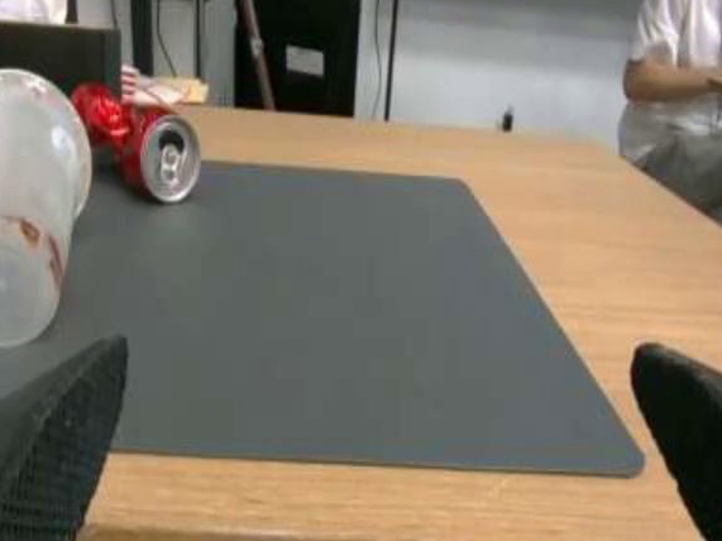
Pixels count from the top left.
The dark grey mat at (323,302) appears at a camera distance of 36.0 centimeters.
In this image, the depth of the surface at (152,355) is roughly 29.8 centimeters.
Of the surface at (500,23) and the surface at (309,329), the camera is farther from the surface at (500,23).
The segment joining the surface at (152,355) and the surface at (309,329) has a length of 8.3 centimeters.
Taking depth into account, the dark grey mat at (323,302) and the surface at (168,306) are 8.8 centimeters apart.
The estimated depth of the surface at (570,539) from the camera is 21.9 centimeters.
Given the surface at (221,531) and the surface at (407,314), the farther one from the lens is the surface at (407,314).
